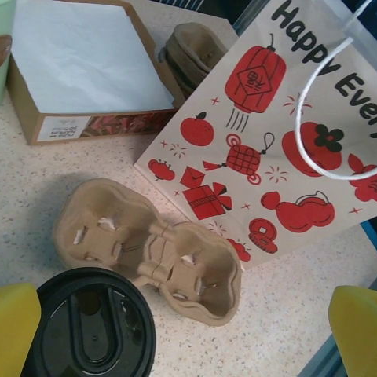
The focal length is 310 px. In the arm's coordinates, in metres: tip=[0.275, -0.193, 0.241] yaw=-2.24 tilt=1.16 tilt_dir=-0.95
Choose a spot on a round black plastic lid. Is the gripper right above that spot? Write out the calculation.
Round black plastic lid: pixel (93, 330)
Going straight down, the gripper lands at: (80, 342)
Offset right in the picture: about 0.007 m
Offset up in the picture: about 0.008 m
Picture right, in the arm's axes = (cos(yaw), sin(yaw)) = (cos(-2.24), sin(-2.24)) = (-0.620, -0.784)
Picture up, in the arm's axes = (-sin(yaw), cos(yaw)) = (0.784, -0.620)
Move = offset right * picture right + offset up * picture up = 0.007 * (-0.620, -0.784) + 0.008 * (0.784, -0.620) = (0.002, -0.010) m
Target = tip + move = (0.275, -0.193) + (0.002, -0.010) = (0.277, -0.203) m
Distance to move = sqrt(0.002^2 + (-0.010)^2) = 0.010 m
Lined up (within 0.02 m)? 0.010 < 0.02, so yes
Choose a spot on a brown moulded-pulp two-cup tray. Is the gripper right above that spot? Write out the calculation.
Brown moulded-pulp two-cup tray: pixel (151, 251)
Going straight down, the gripper lands at: (80, 342)
Offset right in the picture: about 0.077 m
Offset up in the picture: about 0.099 m
Picture right, in the arm's axes = (cos(yaw), sin(yaw)) = (cos(-2.24), sin(-2.24)) = (-0.620, -0.784)
Picture up, in the arm's axes = (-sin(yaw), cos(yaw)) = (0.784, -0.620)
Move = offset right * picture right + offset up * picture up = 0.077 * (-0.620, -0.784) + 0.099 * (0.784, -0.620) = (0.030, -0.122) m
Target = tip + move = (0.275, -0.193) + (0.030, -0.122) = (0.305, -0.315) m
Distance to move = sqrt(0.030^2 + (-0.122)^2) = 0.126 m
Lined up (within 0.02 m)? 0.126 >= 0.02, so no
